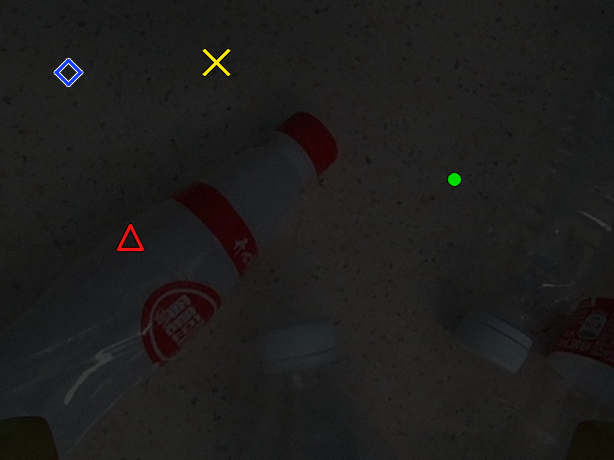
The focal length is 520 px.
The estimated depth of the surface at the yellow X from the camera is 265 millimetres.
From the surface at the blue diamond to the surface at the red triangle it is 107 millimetres.
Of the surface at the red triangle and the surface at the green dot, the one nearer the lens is the surface at the red triangle.
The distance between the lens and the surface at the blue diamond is 254 millimetres.
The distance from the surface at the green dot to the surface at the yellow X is 136 millimetres.
